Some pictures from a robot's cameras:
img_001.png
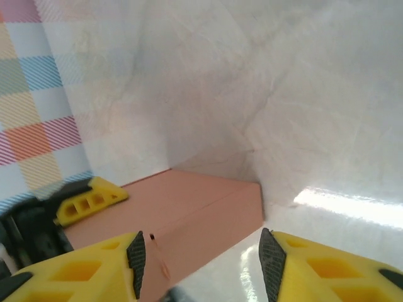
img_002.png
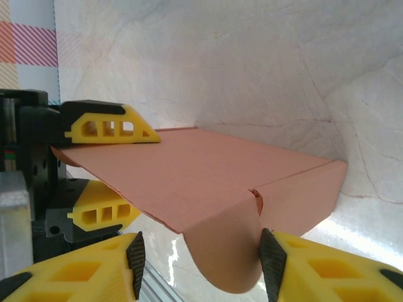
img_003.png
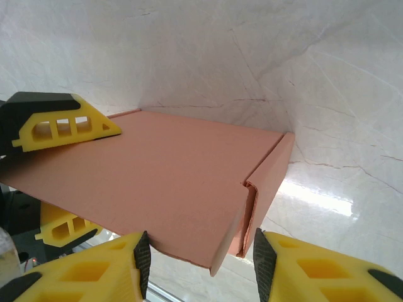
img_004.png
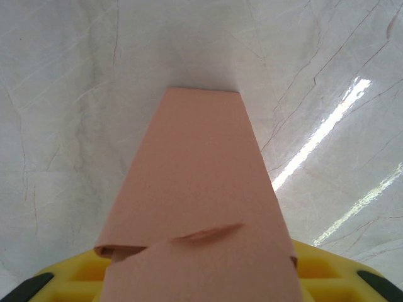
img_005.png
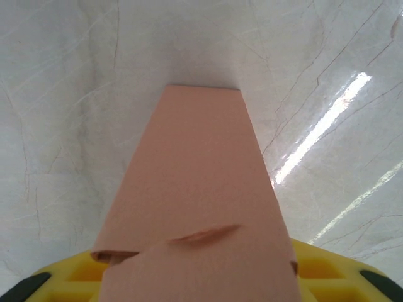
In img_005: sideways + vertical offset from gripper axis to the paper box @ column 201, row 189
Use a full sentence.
Before approaching the paper box @ column 201, row 189, the arm must first move 0.1cm to the left and 3.3cm up.
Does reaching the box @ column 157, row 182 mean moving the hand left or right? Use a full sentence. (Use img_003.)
To reach the box @ column 157, row 182, the hand has to go left.
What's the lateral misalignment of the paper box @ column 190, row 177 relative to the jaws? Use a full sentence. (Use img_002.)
To be in line with the paper box @ column 190, row 177, the fingertips should slide 0.6cm to the left.
